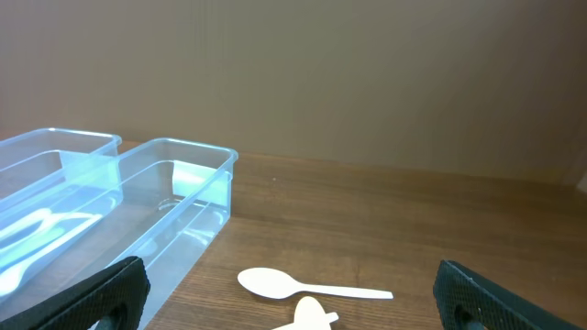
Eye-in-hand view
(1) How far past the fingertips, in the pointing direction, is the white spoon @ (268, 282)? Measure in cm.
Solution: 15.9cm
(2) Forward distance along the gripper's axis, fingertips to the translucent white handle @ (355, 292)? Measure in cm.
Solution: 16.3cm
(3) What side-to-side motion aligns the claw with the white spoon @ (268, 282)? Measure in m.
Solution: left by 0.025m
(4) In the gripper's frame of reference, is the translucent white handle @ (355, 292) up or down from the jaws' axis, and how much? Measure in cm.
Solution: down by 19.0cm
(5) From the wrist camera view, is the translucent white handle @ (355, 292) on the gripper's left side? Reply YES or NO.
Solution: NO
